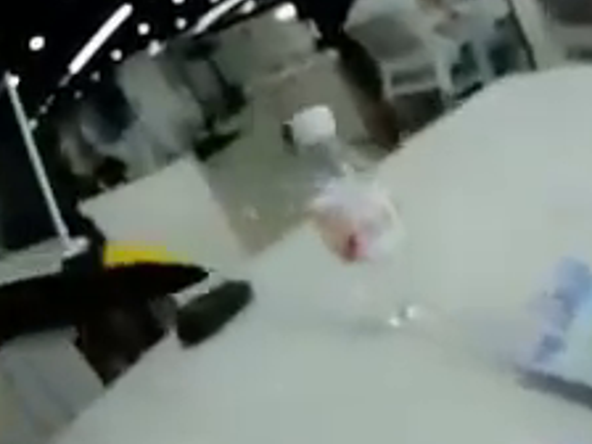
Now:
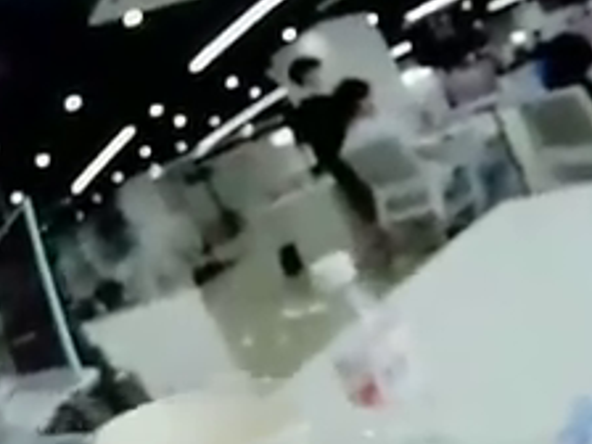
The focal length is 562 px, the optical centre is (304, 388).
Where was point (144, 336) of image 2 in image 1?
[139, 208]
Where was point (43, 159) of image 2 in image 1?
[37, 42]
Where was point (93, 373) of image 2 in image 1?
[82, 242]
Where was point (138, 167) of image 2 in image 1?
[137, 45]
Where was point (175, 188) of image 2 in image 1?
[176, 64]
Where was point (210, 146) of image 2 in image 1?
[210, 22]
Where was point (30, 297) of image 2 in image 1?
[21, 174]
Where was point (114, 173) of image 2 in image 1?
[113, 51]
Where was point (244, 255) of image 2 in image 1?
[246, 129]
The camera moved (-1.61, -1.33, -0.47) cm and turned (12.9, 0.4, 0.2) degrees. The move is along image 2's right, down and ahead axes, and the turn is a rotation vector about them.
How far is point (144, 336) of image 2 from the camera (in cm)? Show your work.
In image 1: (139, 208)
Lens distortion: too large to triangulate
Estimated depth ≈ 206.0 cm
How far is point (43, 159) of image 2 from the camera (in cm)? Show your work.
In image 1: (37, 42)
Lens distortion: too large to triangulate
Estimated depth ≈ 470.1 cm
